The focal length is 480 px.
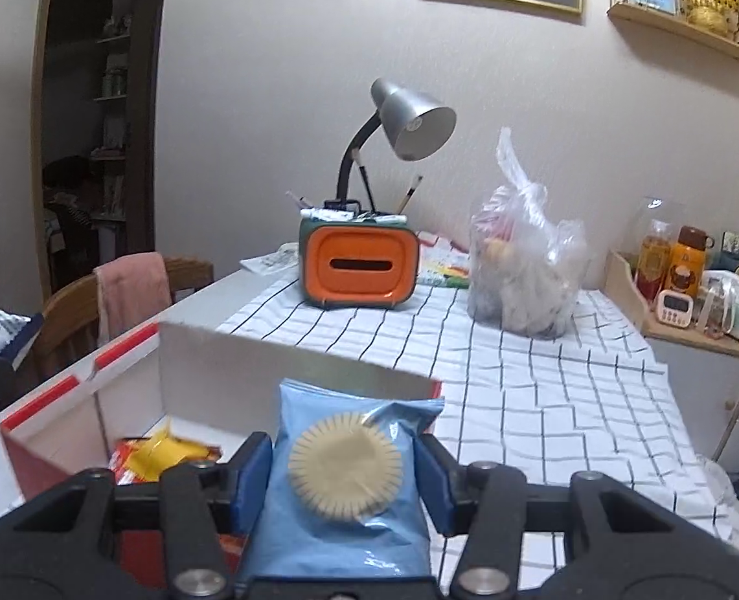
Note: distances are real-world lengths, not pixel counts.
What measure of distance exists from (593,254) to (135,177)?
8.280 ft

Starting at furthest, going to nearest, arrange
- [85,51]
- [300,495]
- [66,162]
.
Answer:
[66,162] > [85,51] > [300,495]

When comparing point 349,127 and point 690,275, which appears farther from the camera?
point 349,127

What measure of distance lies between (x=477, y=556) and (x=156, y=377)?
0.443 metres

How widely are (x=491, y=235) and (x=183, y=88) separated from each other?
958 mm

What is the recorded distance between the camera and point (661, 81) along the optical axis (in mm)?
903

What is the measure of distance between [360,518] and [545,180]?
1.075 metres

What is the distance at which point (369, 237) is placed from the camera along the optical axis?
29.49 inches

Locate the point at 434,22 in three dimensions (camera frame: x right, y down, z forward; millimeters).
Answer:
(159, -653, 996)

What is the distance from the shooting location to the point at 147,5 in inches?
88.80

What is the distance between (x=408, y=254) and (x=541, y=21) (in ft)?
2.273

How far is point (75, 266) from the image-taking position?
3079 mm

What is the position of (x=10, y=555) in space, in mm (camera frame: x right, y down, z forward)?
(-52, 36, 48)

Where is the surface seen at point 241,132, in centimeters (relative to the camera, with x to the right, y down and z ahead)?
(-32.9, -44.2, 117.8)

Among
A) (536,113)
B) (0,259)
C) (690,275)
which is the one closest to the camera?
(690,275)

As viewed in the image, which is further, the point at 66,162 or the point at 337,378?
the point at 66,162

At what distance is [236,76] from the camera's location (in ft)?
3.727

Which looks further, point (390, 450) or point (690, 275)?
point (690, 275)

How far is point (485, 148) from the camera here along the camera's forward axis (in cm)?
106.2

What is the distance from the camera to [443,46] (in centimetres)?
101.0

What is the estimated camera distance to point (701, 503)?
36.4 cm

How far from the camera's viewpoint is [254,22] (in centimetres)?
108.1

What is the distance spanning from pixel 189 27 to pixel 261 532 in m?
1.381
